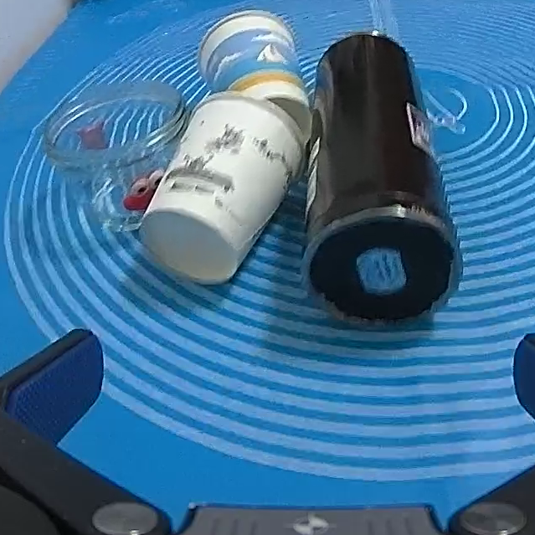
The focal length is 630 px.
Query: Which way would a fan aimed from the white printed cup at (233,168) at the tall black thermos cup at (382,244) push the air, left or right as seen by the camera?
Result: right
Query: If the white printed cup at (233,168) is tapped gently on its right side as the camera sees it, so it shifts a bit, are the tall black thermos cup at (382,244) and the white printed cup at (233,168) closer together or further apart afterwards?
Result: further apart
